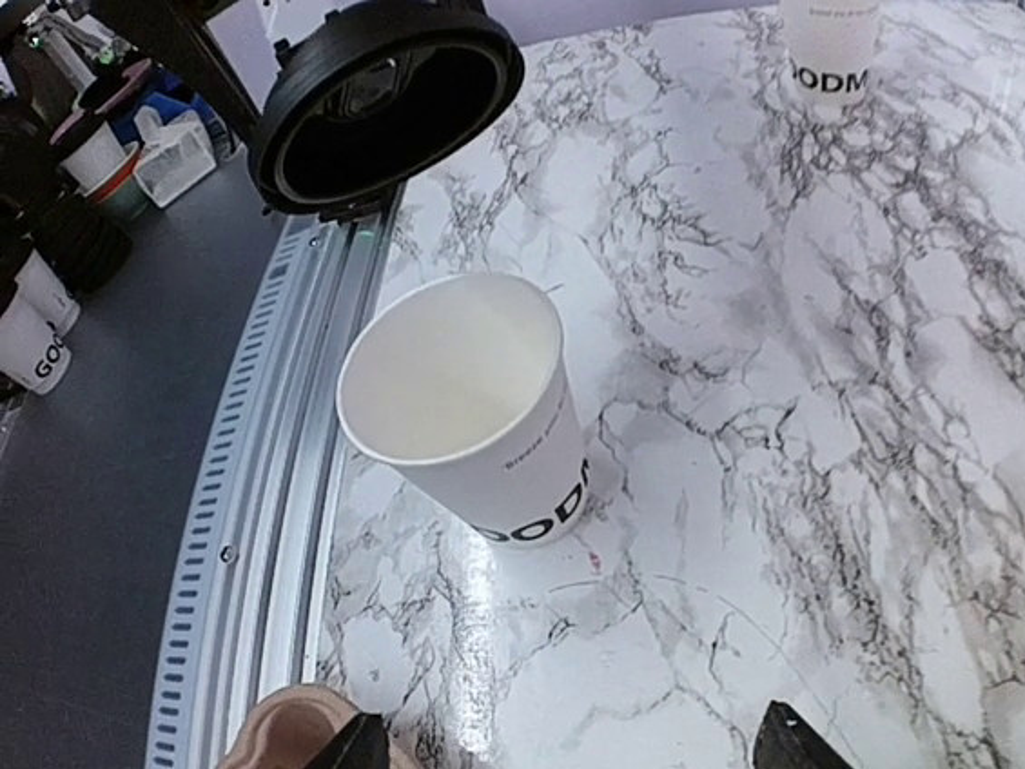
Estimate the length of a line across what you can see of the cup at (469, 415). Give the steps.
True span ~ 7.9 cm
Opposite edges: (348, 438), (569, 397)
Span in the image = sqrt((569 - 348)**2 + (438 - 397)**2) = 225 px
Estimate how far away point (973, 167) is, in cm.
36.1
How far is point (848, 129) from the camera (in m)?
0.408
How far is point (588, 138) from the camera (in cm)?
46.9
